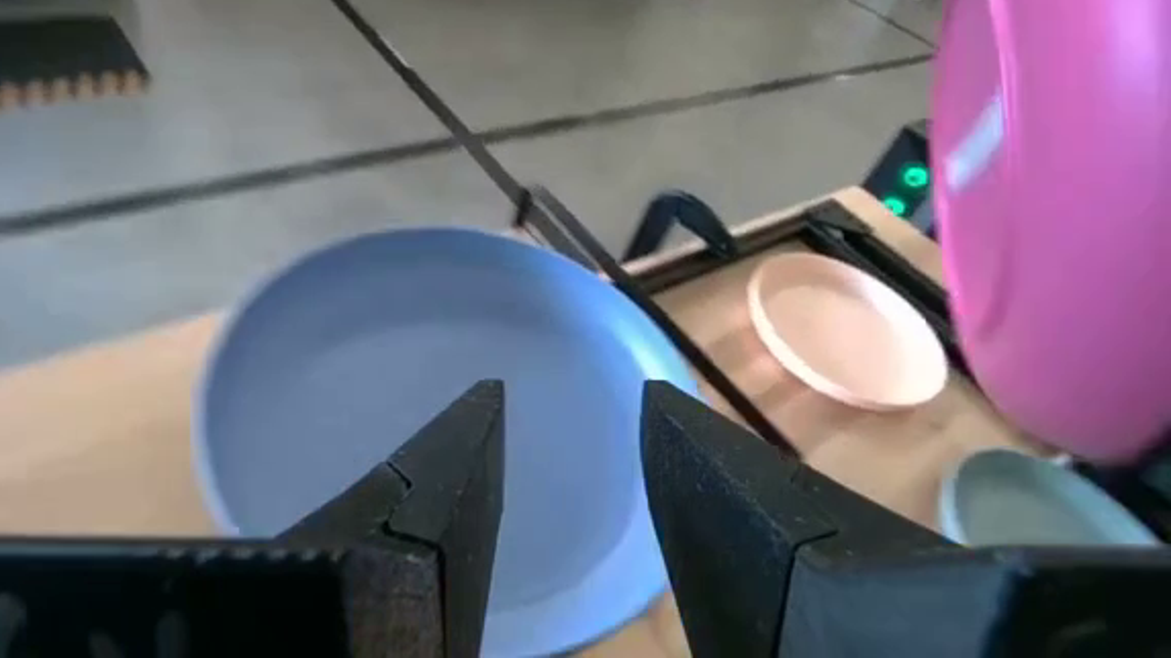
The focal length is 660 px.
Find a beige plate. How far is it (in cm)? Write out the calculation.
Pixel: (847, 334)
Edges: (755, 274), (935, 394)
Apparent span = √((935 - 755)² + (394 - 274)²) = 216 px
Real span ≈ 18.7 cm
Depth = focal length × real span / apparent span = 660 × 18.7 / 216 = 57.1 cm
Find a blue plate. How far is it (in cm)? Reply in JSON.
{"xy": [415, 311], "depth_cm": 30.0}
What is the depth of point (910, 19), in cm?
471.3
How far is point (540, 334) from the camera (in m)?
0.314
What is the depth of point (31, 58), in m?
2.127
